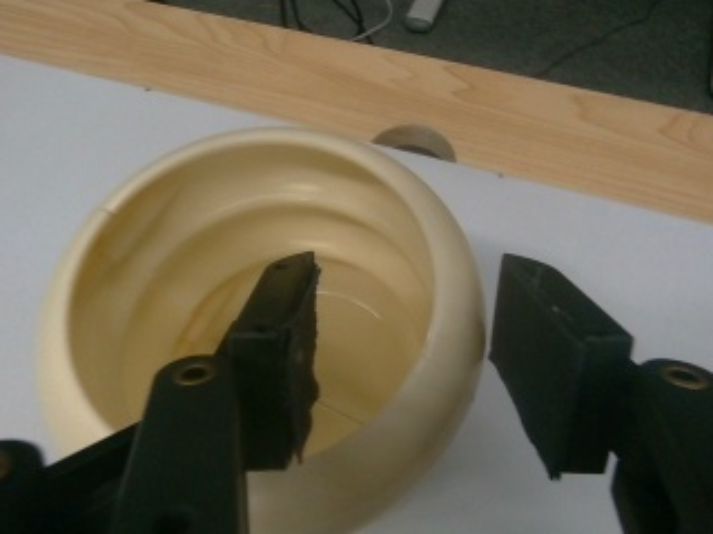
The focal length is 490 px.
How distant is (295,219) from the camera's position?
15.3cm

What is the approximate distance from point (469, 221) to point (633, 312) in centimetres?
8.0

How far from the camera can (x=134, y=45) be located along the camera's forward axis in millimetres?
324

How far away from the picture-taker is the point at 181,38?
32.7 centimetres

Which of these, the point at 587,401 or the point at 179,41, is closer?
the point at 587,401

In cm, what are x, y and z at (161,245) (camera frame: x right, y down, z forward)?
(-5.4, -0.6, 13.5)

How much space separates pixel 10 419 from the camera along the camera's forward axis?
7.41 inches

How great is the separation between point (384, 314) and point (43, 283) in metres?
0.15

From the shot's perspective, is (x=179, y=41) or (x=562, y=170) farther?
(x=179, y=41)

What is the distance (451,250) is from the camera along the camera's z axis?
0.10 meters

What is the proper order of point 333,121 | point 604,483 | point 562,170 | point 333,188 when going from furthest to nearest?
point 333,121 → point 562,170 → point 604,483 → point 333,188

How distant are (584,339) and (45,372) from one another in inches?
3.74

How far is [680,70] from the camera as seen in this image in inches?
46.47

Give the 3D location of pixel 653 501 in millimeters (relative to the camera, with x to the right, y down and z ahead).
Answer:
(39, 31, 63)

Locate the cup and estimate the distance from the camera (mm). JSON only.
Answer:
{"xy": [221, 277], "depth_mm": 157}

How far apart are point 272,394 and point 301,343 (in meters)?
0.01

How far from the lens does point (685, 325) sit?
0.20 metres

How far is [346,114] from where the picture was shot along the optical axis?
28.9cm
